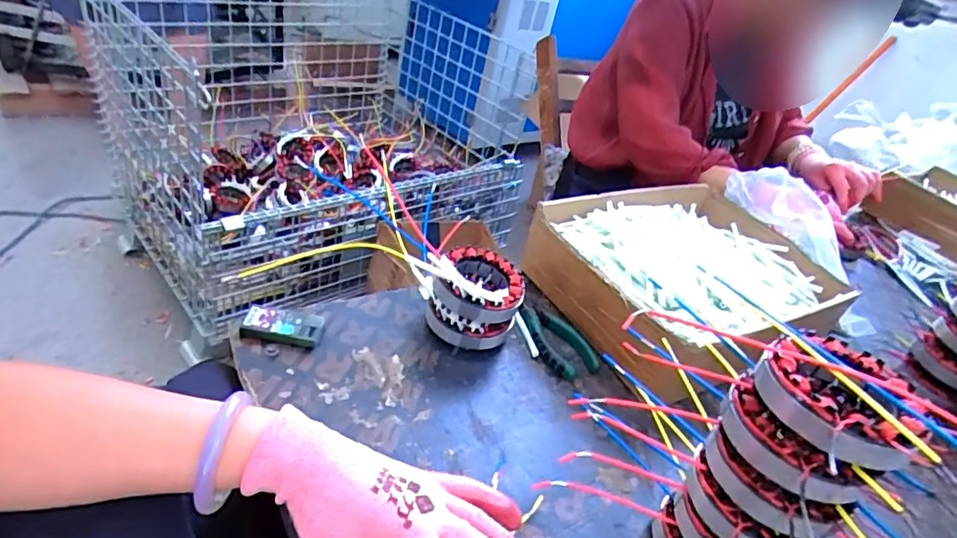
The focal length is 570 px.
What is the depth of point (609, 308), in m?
0.610
